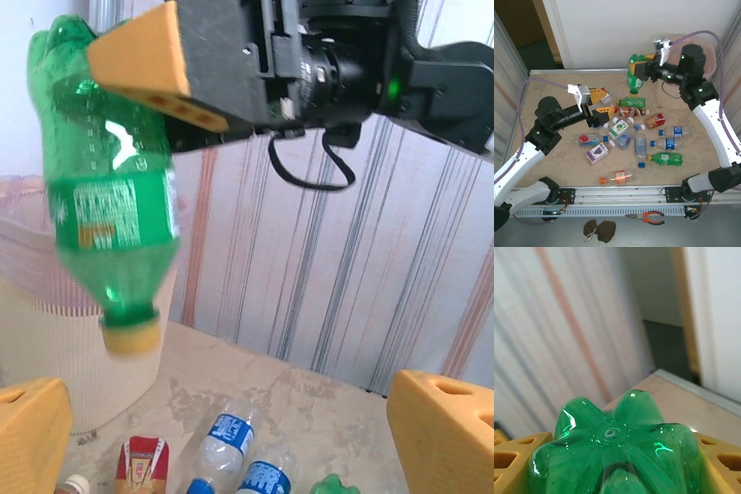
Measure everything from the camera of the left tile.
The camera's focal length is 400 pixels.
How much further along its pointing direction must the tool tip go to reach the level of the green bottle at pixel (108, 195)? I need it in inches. 3.8in
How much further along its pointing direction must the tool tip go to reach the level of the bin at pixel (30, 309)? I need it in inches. 12.4in
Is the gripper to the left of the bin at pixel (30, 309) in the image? No
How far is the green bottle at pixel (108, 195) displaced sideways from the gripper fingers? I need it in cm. Left 5.1cm
